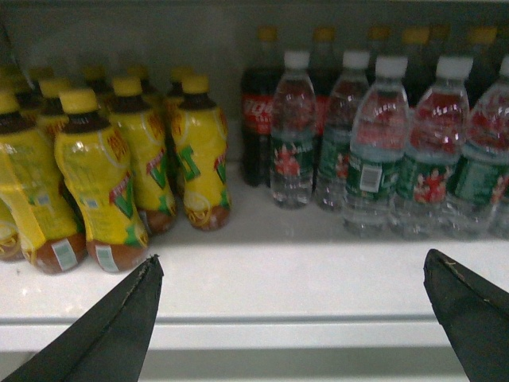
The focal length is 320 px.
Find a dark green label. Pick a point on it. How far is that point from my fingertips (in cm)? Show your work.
Where the fingertips would meet: at (288, 271), depth ≈ 10.0 cm
Dark green label: at (371, 181), depth ≈ 39.0 cm
Forward = object depth - fingertip depth = 39.0 - 10.0 = 29.0 cm
Right of the fingertips ≈ 12.7 cm
Down from the fingertips ≈ -4.5 cm
Total distance = sqrt(forward^2 + right^2 + down^2) = sqrt(29.0^2 + 12.7^2 + (-4.5)^2) = 32.0 cm
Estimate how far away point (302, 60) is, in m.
0.400
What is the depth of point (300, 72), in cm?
41.0
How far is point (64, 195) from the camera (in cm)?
34.7
